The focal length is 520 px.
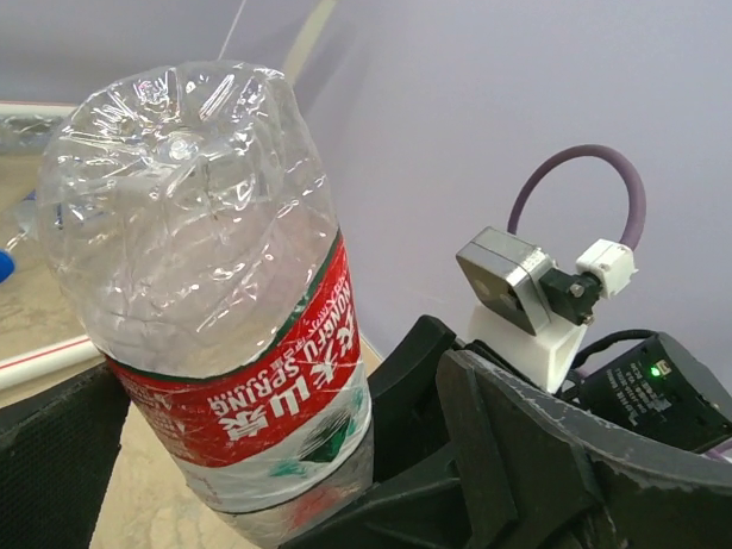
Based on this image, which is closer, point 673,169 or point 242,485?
point 242,485

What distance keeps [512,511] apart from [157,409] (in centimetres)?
8.5

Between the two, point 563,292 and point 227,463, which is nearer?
point 227,463

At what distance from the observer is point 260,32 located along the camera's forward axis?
81.5 centimetres

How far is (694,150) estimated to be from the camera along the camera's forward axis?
1.824 ft

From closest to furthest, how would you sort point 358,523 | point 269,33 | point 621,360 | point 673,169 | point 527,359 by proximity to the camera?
point 358,523 → point 527,359 → point 621,360 → point 673,169 → point 269,33

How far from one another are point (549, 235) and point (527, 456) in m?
0.592

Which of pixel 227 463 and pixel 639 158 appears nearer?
pixel 227 463

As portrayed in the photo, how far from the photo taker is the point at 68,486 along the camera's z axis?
0.326 ft

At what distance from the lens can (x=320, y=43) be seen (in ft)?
2.496

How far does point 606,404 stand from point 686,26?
17.58 inches

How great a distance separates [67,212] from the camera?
0.327 ft

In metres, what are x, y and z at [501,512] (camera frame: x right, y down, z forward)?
(0.027, 0.049, 0.107)

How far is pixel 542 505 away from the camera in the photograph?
9.1cm

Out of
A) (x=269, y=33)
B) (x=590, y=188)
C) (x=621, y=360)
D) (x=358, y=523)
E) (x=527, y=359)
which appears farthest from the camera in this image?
(x=269, y=33)

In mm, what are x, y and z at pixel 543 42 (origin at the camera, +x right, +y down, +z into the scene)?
(201, -266, 606)

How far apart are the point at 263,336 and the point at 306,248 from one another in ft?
0.076

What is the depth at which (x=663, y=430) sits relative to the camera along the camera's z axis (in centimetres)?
26.5

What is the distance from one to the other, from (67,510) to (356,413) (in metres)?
0.091

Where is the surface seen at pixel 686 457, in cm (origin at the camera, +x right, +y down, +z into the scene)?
(4.7, 2.7, 8.0)

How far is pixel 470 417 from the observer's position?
0.411ft

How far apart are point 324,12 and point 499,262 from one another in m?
0.515

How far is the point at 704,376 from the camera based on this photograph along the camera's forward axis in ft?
0.913
